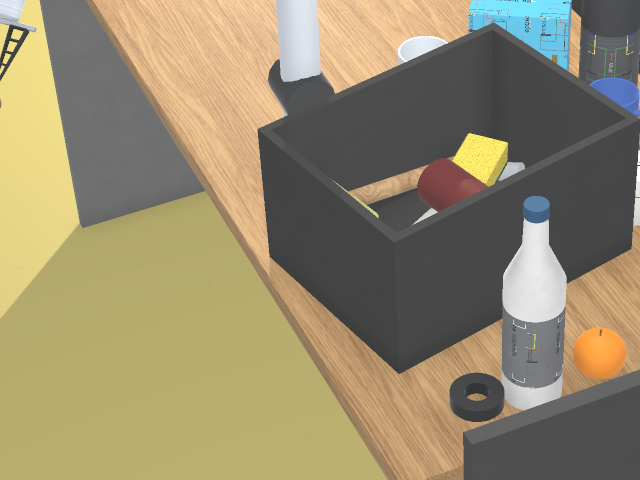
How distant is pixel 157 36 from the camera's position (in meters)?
2.963

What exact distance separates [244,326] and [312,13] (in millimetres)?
1179

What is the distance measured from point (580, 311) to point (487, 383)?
201 mm

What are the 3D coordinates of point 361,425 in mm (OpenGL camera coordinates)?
(52, -232, -2255)

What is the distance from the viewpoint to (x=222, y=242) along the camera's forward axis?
376.6 cm

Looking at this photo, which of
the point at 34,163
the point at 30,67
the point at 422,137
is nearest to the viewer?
the point at 422,137

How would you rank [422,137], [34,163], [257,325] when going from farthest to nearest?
1. [34,163]
2. [257,325]
3. [422,137]

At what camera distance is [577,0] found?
3.438 m

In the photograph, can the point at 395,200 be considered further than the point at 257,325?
No

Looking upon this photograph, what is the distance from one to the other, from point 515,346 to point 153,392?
136.5 cm

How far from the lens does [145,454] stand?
130.22 inches

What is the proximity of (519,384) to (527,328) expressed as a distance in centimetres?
9.7

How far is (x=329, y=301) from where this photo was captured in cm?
240.7

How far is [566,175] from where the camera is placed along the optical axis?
2.312 m

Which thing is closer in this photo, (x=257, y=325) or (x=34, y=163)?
(x=257, y=325)

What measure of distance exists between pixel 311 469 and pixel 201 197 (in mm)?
844

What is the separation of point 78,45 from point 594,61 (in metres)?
1.275

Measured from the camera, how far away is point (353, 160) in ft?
8.183

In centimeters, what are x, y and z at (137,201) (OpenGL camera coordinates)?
(-38.9, 8.2, -384.7)

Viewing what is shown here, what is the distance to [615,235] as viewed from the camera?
2.444 meters

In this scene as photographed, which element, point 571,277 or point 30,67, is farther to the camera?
point 30,67

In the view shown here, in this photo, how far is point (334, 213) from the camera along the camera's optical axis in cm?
228.3

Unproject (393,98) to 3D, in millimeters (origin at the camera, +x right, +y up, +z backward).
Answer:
(101, 194, -2478)
